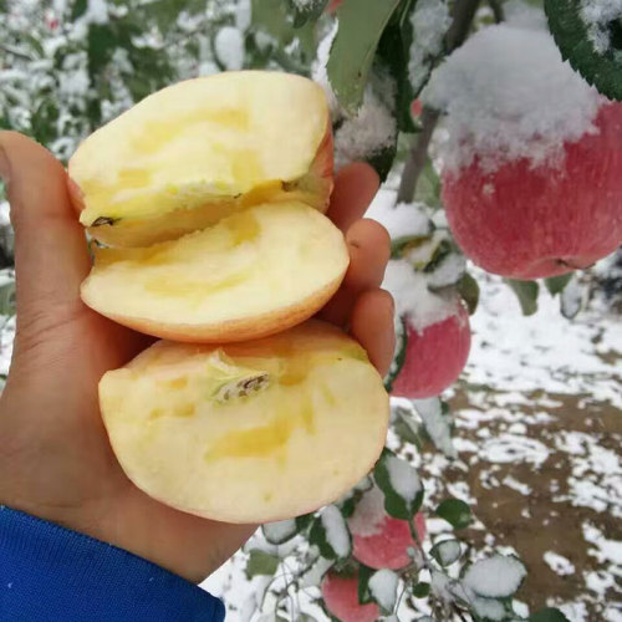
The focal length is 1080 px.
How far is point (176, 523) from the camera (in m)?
0.74
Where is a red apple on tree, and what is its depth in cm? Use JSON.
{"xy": [382, 534], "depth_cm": 94.3}
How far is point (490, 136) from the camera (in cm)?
73.7
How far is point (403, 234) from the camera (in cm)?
84.2
